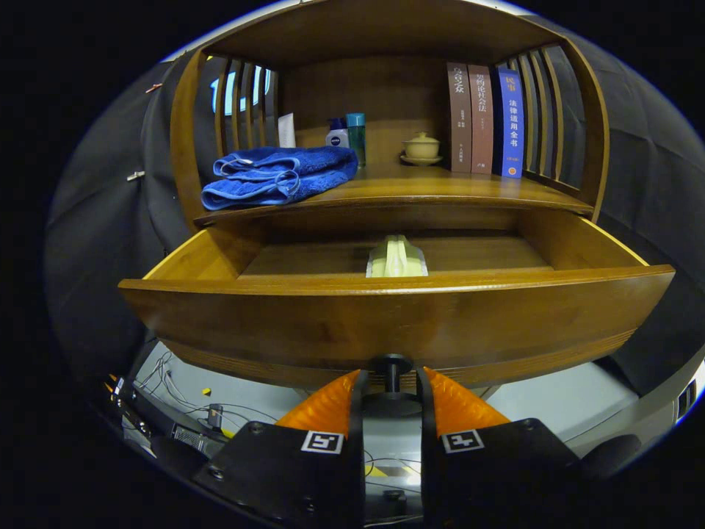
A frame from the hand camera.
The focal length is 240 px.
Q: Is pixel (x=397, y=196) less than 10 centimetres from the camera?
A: nope
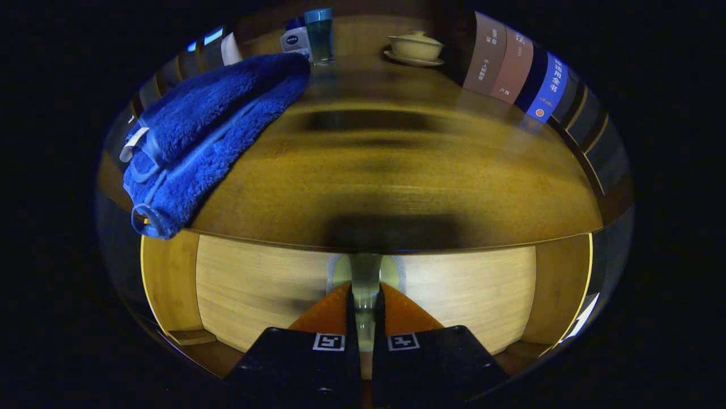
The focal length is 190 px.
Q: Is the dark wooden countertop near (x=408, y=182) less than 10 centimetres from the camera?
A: yep
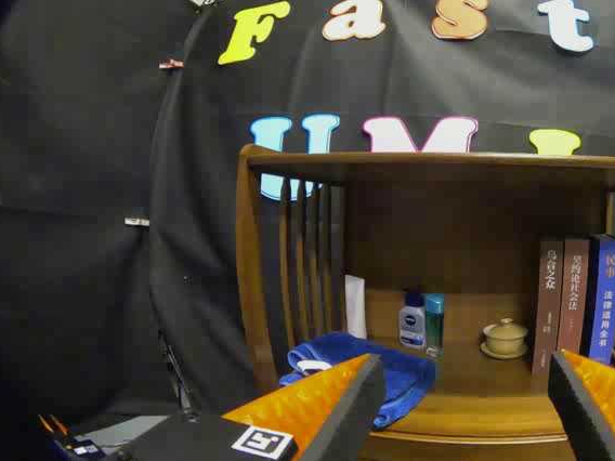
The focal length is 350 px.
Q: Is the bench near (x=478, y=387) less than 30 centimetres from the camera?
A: nope
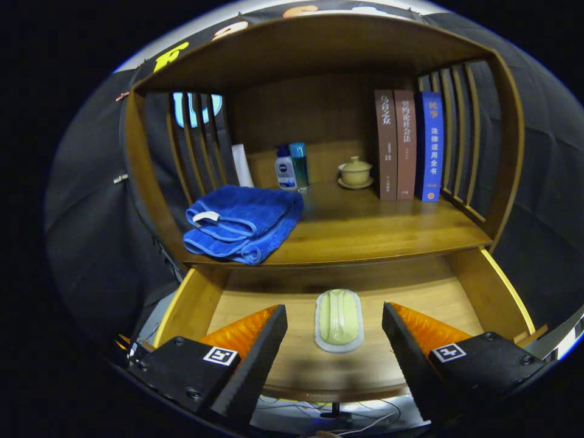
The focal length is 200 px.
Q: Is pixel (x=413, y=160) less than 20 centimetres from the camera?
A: nope
